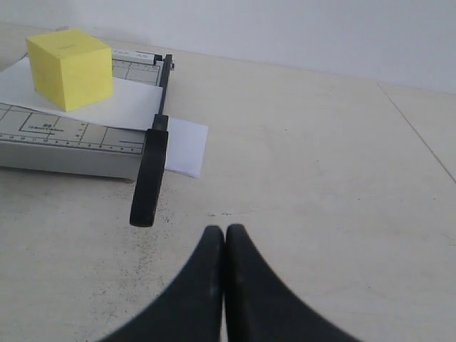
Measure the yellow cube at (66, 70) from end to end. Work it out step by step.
Actual span ≈ 8.5 cm
Opposite edges: (33, 76), (111, 62)
Span in the image = √((111 − 33)² + (76 − 62)²) = 79 px
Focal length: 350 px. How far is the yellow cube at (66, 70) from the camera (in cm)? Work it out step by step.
Depth = focal length × actual span / span in the image = 350 × 8.5 / 79 = 37.7 cm
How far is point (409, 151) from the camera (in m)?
0.516
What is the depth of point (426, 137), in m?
0.560
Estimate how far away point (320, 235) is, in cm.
35.6
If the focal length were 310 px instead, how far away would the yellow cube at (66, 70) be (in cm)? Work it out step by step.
Depth = focal length × actual span / span in the image = 310 × 8.5 / 79 = 33.4 cm
